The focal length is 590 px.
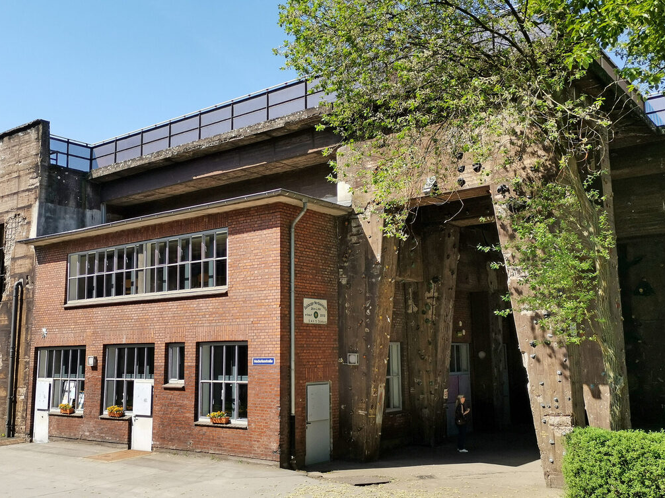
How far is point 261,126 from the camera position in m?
16.5

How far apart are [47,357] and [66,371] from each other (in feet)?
3.34

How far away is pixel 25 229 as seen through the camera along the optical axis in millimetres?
19177

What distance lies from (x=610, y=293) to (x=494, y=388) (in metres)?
9.59

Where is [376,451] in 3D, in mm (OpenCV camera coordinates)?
(1035, 4744, 13805)

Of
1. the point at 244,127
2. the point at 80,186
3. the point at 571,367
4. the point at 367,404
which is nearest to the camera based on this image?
the point at 571,367

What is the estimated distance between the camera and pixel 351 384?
45.9ft

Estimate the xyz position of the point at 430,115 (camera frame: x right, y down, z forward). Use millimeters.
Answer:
(1984, -2722, 11984)

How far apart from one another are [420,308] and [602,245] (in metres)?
7.31

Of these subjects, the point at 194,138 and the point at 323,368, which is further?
the point at 194,138

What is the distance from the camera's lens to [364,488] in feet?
35.3

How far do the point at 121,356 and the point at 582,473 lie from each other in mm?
11649

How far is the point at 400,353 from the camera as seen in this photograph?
16686 mm

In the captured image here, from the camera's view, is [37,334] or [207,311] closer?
[207,311]

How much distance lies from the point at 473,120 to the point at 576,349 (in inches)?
187

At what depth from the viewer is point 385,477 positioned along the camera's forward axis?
39.0 ft

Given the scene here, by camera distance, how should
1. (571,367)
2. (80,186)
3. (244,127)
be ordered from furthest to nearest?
(80,186) → (244,127) → (571,367)

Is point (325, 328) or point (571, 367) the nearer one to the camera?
point (571, 367)

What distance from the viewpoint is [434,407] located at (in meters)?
16.2

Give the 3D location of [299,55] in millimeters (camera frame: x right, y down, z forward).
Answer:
(-677, -3964, 12073)

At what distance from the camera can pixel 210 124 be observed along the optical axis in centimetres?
1800

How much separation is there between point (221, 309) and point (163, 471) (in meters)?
3.69

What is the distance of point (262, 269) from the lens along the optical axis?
519 inches
